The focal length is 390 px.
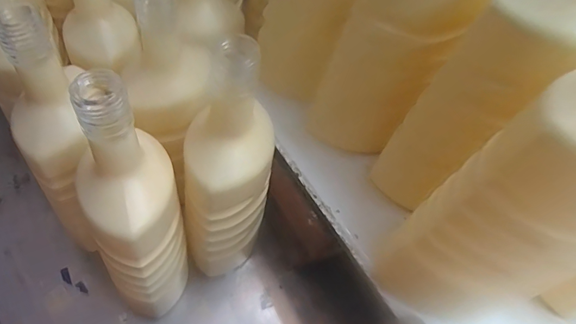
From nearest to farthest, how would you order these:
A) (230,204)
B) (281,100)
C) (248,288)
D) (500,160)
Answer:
(500,160)
(230,204)
(281,100)
(248,288)

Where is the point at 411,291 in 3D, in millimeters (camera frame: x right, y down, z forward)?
(83, 90, 290)

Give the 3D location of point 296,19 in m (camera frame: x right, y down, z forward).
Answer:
(0.006, -0.123, 0.341)

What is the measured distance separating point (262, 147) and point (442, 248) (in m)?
0.130

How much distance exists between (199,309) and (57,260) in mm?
158

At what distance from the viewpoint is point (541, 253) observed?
8.43 inches

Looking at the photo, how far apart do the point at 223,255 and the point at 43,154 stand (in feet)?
0.599

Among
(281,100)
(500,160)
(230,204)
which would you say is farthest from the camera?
(281,100)

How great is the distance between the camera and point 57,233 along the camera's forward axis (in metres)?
0.394

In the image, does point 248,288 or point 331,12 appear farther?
point 248,288

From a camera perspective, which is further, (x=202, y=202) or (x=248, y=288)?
(x=248, y=288)

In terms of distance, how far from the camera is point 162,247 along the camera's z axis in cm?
28.4

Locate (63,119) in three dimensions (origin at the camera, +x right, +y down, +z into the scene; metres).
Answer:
(-0.164, -0.031, 0.264)

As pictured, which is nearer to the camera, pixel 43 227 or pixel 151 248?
pixel 151 248

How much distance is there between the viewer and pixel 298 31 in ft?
1.129

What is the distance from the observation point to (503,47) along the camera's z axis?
242mm

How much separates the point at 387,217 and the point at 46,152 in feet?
0.879

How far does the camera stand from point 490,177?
0.659 ft

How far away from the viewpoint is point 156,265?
0.956 ft

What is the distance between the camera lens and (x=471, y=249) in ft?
0.771

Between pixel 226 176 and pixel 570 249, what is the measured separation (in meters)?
0.192

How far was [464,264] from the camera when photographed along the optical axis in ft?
0.805

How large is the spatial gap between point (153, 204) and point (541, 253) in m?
0.216
